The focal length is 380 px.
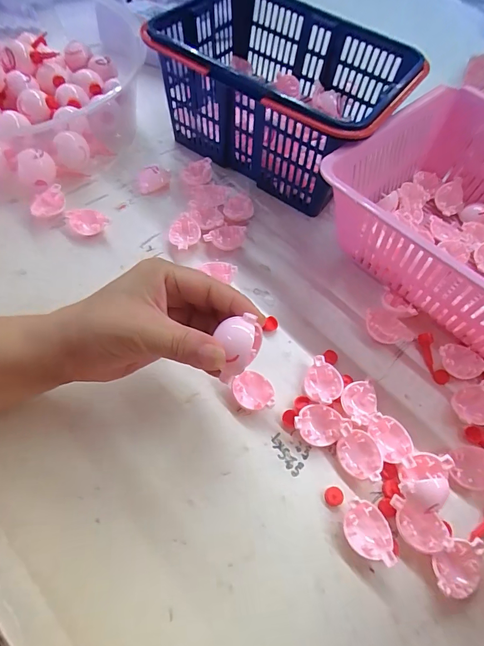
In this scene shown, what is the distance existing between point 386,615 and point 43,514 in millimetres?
224

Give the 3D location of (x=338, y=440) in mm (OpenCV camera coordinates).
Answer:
(70, 85, 275)

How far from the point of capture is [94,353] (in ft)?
0.721

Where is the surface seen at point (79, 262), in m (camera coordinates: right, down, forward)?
(-0.148, -0.055, 0.351)

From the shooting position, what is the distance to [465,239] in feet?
1.220

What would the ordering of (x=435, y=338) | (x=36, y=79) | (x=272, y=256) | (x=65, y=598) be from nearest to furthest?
(x=65, y=598)
(x=435, y=338)
(x=272, y=256)
(x=36, y=79)

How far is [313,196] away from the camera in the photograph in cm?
37.1

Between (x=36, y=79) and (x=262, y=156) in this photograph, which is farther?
(x=36, y=79)

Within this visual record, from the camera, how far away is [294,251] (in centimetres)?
37.5

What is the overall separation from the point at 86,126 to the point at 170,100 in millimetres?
90

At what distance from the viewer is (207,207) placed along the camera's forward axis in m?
0.376

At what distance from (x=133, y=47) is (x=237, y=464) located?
0.525m

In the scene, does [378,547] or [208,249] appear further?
[208,249]

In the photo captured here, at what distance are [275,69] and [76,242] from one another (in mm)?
306

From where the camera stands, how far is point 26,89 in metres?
0.401

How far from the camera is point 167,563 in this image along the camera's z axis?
24.2 cm

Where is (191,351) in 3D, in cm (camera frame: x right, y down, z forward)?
(-2.8, 1.6, 20.9)

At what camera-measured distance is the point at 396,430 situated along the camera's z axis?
0.930 feet

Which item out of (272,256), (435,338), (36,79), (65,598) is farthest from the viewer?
(36,79)

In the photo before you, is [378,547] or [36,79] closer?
[378,547]

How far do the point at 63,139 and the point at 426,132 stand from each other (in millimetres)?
358

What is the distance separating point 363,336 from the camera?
32.9 cm

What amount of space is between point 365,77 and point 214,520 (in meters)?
0.438
